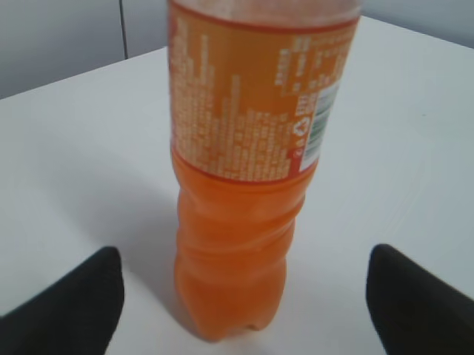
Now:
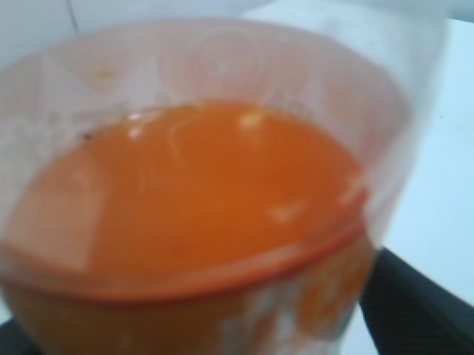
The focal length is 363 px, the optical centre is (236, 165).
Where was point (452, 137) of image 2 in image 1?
[426, 127]
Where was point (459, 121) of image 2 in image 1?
[434, 117]
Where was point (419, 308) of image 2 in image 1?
on the gripper
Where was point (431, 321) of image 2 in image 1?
on the gripper
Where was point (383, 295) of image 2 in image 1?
on the gripper
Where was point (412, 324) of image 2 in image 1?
on the gripper
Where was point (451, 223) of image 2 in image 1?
[411, 184]
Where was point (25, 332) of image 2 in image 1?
on the gripper
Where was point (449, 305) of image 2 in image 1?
on the gripper
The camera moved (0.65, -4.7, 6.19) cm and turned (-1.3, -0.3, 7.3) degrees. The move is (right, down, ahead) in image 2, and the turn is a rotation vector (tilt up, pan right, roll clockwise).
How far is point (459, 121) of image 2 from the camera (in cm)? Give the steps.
Match in image 1: (434, 117)
Lens distortion: small
With the camera's turn undone = (434, 117) rotated by (1.3, 0.3, -7.3) degrees = (429, 83)
Shift in y = 83 - 121 = -38 px
Pixels from centre = 83 - 165 = -82 px
Depth = (focal length · move down - pixels from centre · move ahead) / shift = (363 · (-4.7) - (-82) · 6.19) / (-38) = (-1706.1 - (-507.58)) / (-38) = -1198.52 / (-38) = 31.5 cm
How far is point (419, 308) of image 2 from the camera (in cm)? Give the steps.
Match in image 1: it moves with the camera, so can't triangulate
Estimated depth ≈ 8.4 cm
